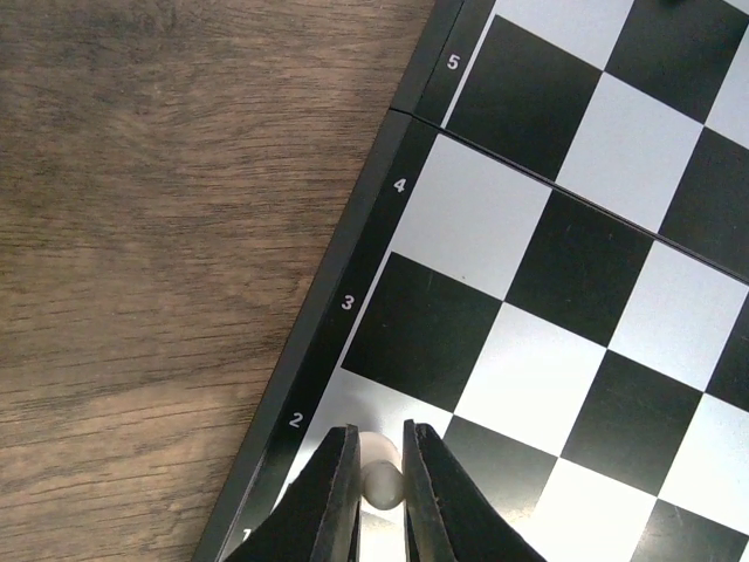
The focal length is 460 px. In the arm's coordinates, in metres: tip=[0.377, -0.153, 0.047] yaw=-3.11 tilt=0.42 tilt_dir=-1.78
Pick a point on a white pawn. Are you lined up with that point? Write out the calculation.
White pawn: at (380, 457)
Going straight down, the gripper lands at: (382, 451)
Gap right in the picture ~ 0.001 m
Gap up in the picture ~ -0.004 m
Picture right, in the arm's axes = (cos(yaw), sin(yaw)) = (cos(-3.11), sin(-3.11)) = (-1.000, -0.032)
Picture up, in the arm's axes = (-sin(yaw), cos(yaw)) = (0.032, -1.000)
Move = gap right * picture right + gap up * picture up = 0.001 * (-1.000, -0.032) + (-0.004) * (0.032, -1.000) = (-0.001, 0.004) m
Goal = tip + move = (0.377, -0.153) + (-0.001, 0.004) = (0.376, -0.149) m
Length of the move = sqrt((-0.001)**2 + 0.004**2) = 0.004 m
Lined up (within 0.02 m)? 0.004 < 0.02, so yes
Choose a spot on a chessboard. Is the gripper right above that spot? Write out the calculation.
Chessboard: at (529, 289)
Going straight down, the gripper lands at: (382, 451)
Gap right in the picture ~ 0.041 m
Gap up in the picture ~ 0.033 m
Picture right, in the arm's axes = (cos(yaw), sin(yaw)) = (cos(-3.11), sin(-3.11)) = (-1.000, -0.032)
Picture up, in the arm's axes = (-sin(yaw), cos(yaw)) = (0.032, -1.000)
Move = gap right * picture right + gap up * picture up = 0.041 * (-1.000, -0.032) + 0.033 * (0.032, -1.000) = (-0.040, -0.034) m
Goal = tip + move = (0.377, -0.153) + (-0.040, -0.034) = (0.337, -0.187) m
Length of the move = sqrt((-0.040)**2 + (-0.034)**2) = 0.052 m
Lined up (within 0.02 m)? 0.052 >= 0.02, so no
